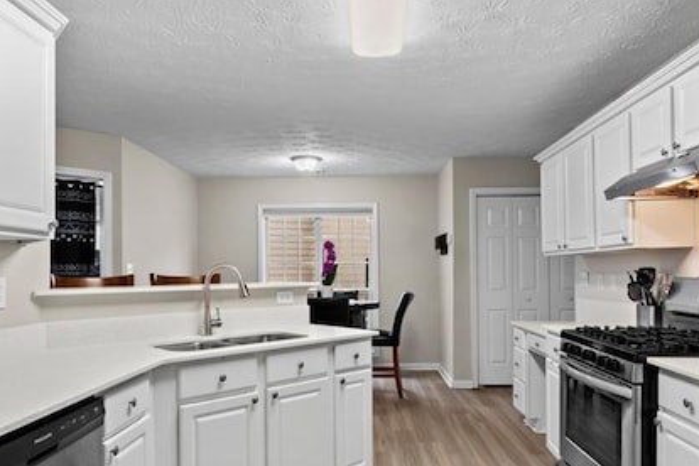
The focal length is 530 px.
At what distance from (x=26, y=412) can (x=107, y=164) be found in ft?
12.7

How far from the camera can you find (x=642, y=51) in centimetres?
300

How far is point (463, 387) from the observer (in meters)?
5.52

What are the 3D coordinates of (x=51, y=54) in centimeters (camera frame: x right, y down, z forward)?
(-110, -65, 204)

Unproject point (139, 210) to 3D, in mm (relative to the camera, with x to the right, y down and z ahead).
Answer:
(-1994, -205, 5106)

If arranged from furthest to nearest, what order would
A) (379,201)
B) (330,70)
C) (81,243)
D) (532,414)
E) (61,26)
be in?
1. (379,201)
2. (81,243)
3. (532,414)
4. (330,70)
5. (61,26)

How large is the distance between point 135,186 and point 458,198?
3.25 meters

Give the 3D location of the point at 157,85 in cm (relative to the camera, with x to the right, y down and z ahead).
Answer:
(-124, -95, 355)

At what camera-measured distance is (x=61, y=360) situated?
211 centimetres

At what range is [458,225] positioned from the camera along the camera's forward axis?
570 centimetres

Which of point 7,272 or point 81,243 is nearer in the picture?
point 7,272

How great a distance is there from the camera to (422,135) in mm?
4802

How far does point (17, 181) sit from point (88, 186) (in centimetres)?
318

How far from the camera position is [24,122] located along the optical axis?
1.85 meters

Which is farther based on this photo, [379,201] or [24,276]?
[379,201]

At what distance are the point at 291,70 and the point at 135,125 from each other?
6.09 feet

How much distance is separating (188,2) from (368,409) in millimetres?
2252

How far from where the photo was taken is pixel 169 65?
10.5 ft

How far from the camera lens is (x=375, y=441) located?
3756mm

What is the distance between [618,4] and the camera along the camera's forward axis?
2471mm

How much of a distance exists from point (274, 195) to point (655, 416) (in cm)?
537

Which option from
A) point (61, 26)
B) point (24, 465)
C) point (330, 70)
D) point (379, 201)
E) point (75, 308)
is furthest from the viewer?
point (379, 201)

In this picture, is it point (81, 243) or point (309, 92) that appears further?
point (81, 243)
